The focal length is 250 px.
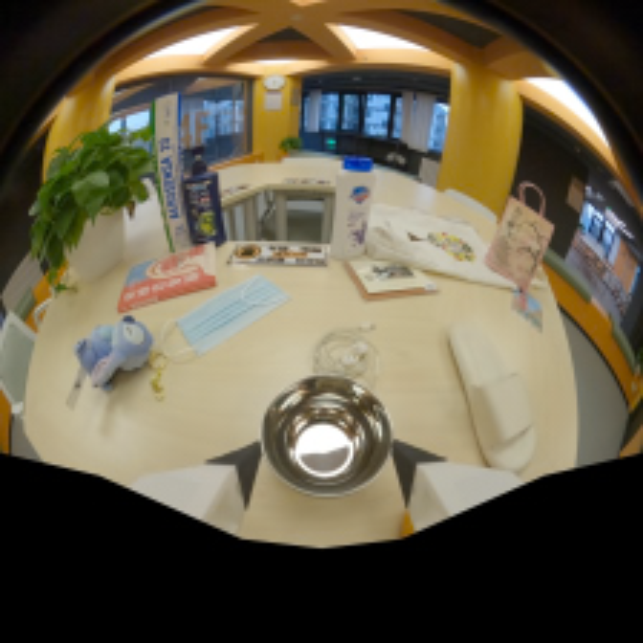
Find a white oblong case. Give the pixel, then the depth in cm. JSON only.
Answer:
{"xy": [486, 386], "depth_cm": 24.5}

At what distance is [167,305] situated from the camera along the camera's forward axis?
1.219ft

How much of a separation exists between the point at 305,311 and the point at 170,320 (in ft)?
0.71

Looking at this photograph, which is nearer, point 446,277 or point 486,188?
point 446,277

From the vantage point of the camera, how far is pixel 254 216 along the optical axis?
1.04 metres

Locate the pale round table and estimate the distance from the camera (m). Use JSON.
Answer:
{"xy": [216, 417], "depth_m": 0.249}

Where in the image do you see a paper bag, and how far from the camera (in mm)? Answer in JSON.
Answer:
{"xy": [518, 236], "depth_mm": 451}

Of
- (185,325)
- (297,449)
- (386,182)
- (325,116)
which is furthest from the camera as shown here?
(325,116)

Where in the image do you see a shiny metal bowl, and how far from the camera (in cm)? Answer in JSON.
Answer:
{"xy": [325, 434], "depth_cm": 23.0}

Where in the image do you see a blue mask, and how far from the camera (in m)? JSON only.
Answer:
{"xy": [233, 311], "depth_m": 0.368}

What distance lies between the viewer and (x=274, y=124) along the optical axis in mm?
3297

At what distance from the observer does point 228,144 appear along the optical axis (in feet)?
10.53

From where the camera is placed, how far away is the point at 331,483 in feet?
0.61

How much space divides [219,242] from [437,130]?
4.38 m

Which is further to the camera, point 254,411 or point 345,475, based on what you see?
point 254,411

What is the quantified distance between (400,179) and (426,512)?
1.46 metres

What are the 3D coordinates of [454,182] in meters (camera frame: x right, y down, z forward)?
(1.322, -1.401, 1.932)

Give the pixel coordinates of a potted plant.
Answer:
(90, 193)

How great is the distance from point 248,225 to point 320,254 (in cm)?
73.2

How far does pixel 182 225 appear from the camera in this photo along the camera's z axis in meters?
0.46

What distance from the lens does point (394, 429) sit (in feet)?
0.83

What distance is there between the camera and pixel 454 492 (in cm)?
6.2

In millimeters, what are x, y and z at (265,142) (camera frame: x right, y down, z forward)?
(-1002, -3240, 3526)
